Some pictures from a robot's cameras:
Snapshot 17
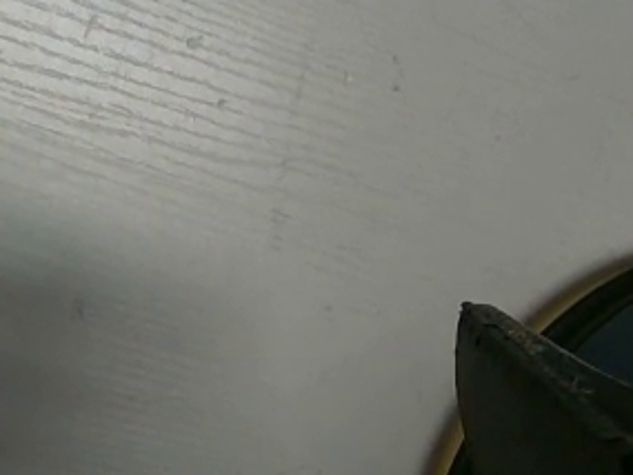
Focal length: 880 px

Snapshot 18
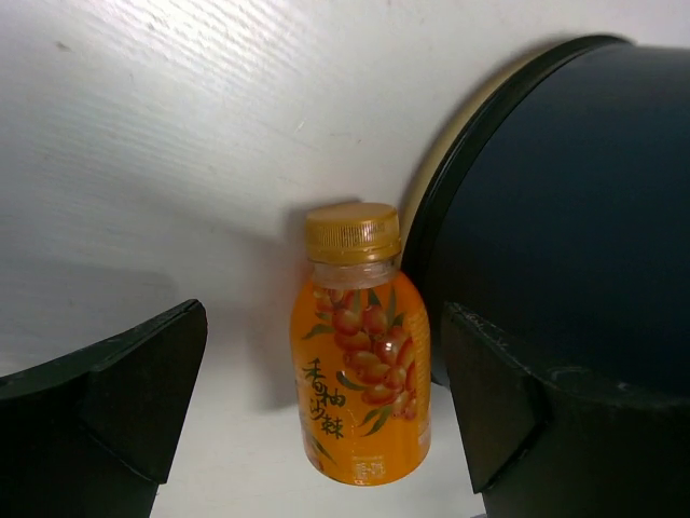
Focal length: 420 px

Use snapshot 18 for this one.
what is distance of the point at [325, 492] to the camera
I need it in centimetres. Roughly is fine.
30 cm
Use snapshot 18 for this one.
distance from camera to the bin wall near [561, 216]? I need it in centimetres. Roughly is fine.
16 cm
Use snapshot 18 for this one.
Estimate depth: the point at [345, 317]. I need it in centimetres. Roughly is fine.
16 cm
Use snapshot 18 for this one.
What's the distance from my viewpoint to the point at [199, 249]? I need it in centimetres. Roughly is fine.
17 cm
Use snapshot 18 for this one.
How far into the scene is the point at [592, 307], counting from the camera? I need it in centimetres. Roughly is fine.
14 cm
